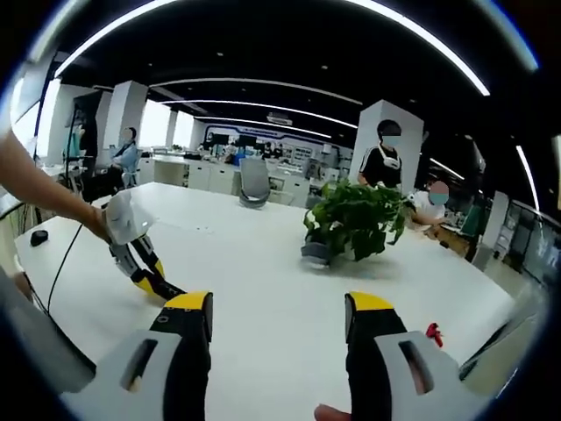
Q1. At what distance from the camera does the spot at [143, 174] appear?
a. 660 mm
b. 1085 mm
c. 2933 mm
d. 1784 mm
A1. c.

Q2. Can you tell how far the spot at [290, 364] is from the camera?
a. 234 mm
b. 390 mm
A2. a.

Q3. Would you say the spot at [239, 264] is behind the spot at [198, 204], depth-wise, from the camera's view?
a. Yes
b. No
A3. b.

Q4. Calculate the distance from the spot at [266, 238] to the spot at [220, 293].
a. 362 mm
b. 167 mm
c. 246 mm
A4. a.

